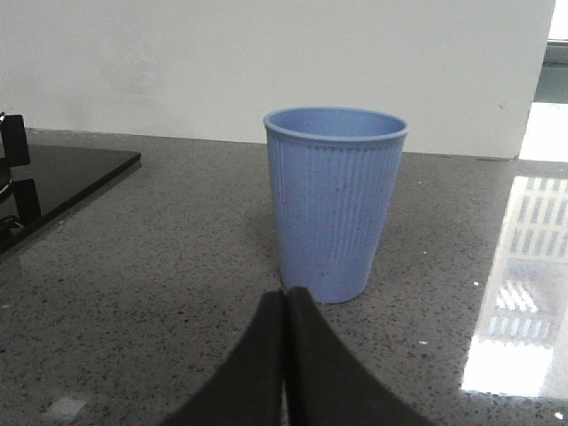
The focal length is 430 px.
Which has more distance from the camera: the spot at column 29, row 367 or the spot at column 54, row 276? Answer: the spot at column 54, row 276
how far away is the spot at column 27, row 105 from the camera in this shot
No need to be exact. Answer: roughly 62 cm
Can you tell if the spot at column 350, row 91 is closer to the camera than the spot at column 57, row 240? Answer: no
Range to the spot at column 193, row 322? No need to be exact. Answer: roughly 24 cm
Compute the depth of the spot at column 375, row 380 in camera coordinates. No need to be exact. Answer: roughly 7 cm
